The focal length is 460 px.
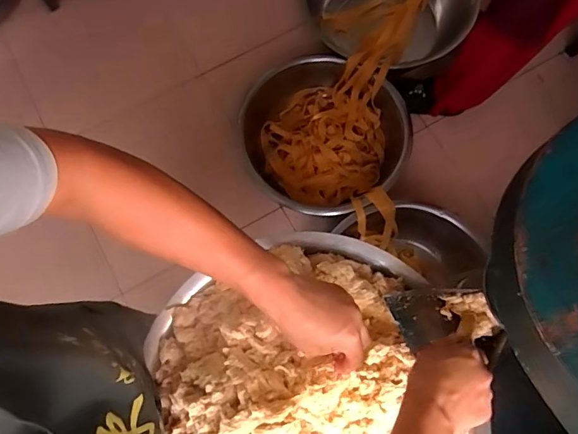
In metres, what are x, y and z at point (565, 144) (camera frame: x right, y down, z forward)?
(0.214, -0.056, 0.362)

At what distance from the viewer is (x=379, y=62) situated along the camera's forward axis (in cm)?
152.1

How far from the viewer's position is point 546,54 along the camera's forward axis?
166.5 centimetres

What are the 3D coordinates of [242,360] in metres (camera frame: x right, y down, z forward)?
(-0.057, 0.176, 0.563)

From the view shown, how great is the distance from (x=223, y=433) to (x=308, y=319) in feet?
0.60

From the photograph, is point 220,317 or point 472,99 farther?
point 472,99

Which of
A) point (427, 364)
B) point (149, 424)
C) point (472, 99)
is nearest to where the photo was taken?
point (149, 424)

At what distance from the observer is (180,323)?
0.62m

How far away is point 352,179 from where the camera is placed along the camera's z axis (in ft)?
4.98

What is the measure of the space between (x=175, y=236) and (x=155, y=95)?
1400 millimetres

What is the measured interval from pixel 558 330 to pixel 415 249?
1.11 meters

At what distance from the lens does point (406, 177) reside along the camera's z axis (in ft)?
5.04

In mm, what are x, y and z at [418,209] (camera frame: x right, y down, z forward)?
(383, -21, 1367)

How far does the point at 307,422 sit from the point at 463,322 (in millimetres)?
243

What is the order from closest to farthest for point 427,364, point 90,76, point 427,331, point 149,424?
point 149,424
point 427,364
point 427,331
point 90,76

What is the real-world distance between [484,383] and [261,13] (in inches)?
63.42

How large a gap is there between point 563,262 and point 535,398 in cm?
59.1

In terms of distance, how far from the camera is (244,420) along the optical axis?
1.716 ft

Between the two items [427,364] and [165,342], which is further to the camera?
[165,342]

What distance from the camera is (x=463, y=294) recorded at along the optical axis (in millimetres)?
616

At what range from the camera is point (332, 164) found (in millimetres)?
1513

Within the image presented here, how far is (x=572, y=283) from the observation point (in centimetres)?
34.1

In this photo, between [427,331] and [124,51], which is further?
[124,51]
